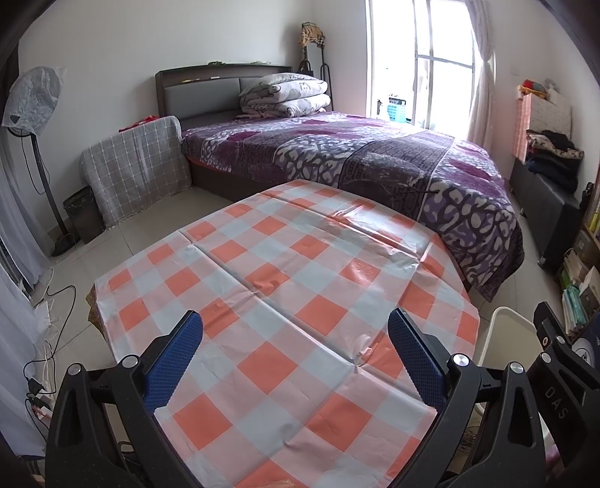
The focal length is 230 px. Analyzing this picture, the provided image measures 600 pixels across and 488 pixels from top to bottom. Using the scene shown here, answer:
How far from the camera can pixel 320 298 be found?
347mm

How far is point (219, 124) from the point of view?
60.11 inches

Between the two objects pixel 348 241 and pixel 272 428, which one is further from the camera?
pixel 348 241

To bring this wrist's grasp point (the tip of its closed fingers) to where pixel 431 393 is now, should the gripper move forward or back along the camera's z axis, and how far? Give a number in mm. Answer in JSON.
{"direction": "back", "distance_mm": 70}

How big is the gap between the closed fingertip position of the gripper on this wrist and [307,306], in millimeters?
213

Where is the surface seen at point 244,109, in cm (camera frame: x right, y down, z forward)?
(-45.6, -123.7, 176.2)

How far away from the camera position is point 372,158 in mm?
636

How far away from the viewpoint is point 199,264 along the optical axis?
1.352 ft

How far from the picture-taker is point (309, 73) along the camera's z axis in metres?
2.00

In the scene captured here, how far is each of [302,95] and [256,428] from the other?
2047 millimetres

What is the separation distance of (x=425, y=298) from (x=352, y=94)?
276.2 cm

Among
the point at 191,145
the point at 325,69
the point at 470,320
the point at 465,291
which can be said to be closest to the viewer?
the point at 470,320

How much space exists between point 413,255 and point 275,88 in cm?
164.4

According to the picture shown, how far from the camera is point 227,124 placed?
1.50m

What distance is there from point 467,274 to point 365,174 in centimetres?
39.4

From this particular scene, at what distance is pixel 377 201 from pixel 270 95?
4.758ft

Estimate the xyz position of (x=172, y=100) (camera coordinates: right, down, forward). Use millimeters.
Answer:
(-921, -1111, 1290)

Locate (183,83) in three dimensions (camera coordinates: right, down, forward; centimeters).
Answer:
(-87.5, -129.5, 131.3)

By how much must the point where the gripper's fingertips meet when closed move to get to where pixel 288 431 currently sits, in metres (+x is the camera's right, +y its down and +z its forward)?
(-0.007, 0.162, 0.063)

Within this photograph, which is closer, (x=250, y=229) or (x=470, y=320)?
(x=470, y=320)

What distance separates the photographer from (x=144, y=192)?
3.873 ft

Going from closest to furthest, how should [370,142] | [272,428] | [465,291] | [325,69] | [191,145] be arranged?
[272,428] → [465,291] → [370,142] → [191,145] → [325,69]

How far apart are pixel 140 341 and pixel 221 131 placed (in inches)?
48.97

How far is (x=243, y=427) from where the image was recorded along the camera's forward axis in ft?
0.64

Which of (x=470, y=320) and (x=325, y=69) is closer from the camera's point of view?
(x=470, y=320)

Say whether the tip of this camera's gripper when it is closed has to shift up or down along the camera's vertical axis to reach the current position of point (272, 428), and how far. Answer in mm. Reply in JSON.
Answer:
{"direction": "down", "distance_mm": 161}

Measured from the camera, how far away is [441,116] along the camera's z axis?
1825mm
